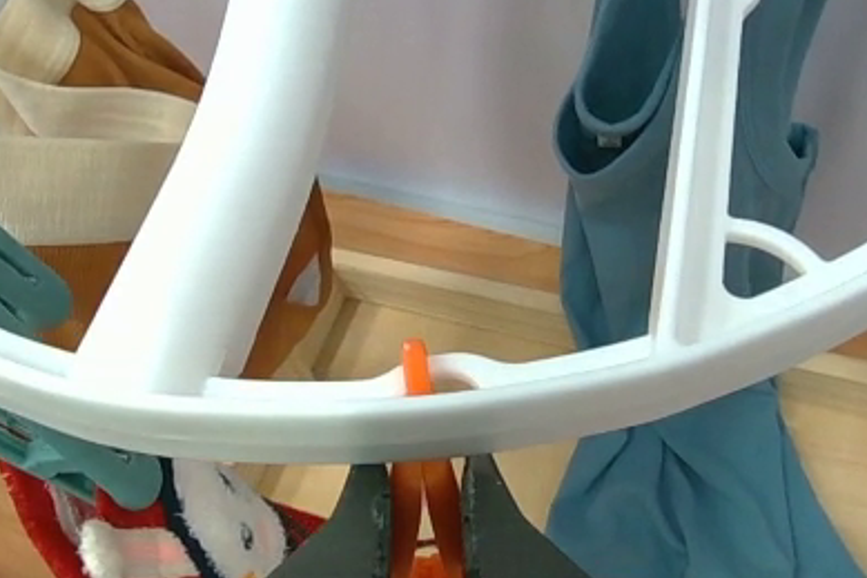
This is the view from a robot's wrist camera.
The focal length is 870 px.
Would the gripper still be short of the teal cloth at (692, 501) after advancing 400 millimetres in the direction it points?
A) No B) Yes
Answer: A
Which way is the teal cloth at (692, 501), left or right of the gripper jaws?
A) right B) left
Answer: A
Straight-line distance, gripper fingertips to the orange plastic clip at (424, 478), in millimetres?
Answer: 24 millimetres.
